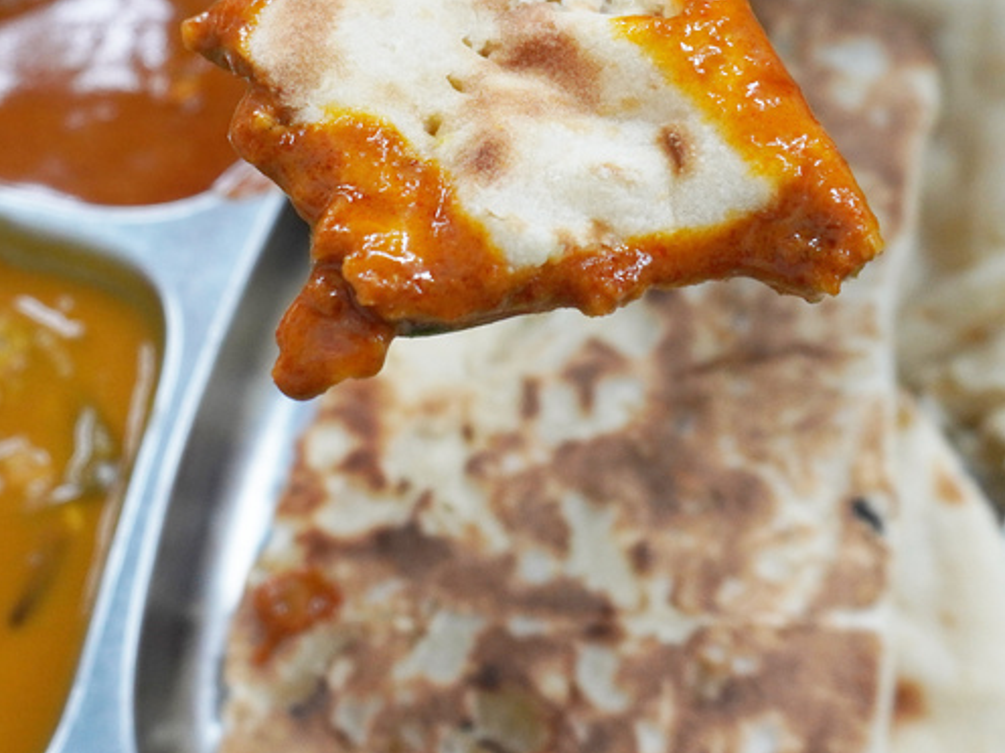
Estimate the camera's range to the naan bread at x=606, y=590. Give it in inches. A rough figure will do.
8 in

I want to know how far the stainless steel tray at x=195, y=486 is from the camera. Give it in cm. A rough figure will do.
24 cm

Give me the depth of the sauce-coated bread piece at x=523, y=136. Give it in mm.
155 mm

